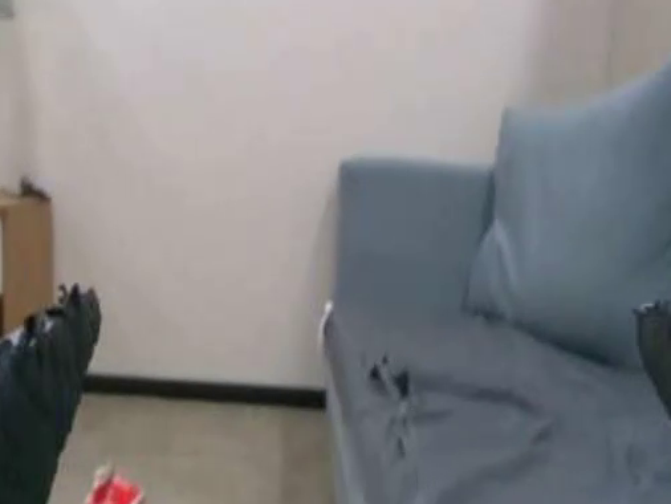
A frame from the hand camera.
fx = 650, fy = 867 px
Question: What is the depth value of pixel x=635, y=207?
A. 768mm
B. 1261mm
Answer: B

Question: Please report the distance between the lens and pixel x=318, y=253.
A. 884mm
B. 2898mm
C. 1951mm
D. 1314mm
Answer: C

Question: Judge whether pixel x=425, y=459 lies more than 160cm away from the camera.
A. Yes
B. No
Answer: B

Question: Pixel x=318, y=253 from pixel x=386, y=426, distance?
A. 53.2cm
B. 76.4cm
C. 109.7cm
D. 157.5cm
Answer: C

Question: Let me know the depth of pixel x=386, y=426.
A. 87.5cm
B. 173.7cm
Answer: A

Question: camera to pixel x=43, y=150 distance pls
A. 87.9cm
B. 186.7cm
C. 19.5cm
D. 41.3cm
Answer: B

